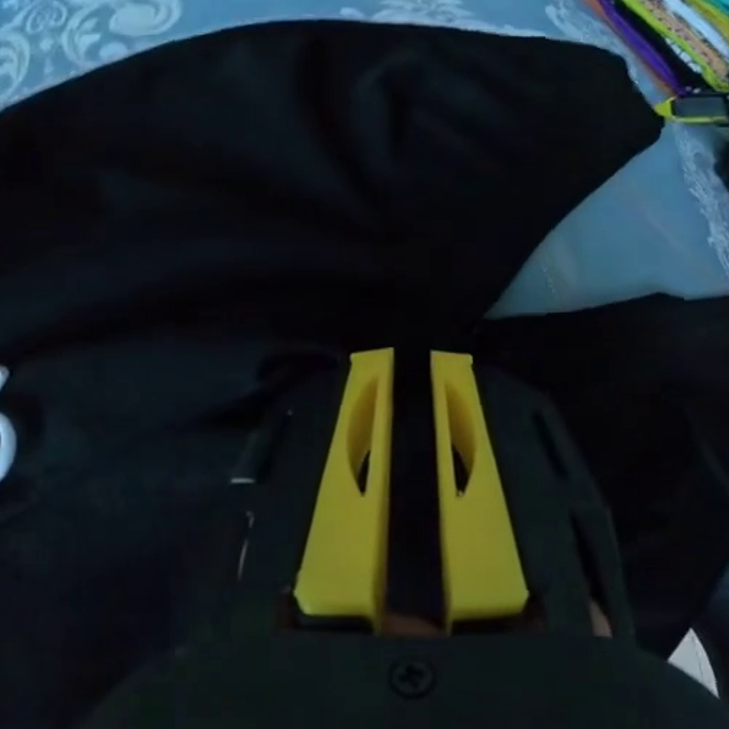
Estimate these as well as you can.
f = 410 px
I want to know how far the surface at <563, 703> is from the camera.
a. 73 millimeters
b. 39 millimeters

b

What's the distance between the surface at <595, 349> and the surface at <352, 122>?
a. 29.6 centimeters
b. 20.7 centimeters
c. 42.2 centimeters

b

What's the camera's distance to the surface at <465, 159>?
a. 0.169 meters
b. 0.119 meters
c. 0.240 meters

c

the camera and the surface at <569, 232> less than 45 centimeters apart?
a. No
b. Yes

b

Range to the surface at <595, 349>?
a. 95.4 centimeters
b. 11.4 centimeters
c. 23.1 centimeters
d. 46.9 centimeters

c

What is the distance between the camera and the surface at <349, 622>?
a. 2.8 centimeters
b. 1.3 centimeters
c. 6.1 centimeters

c

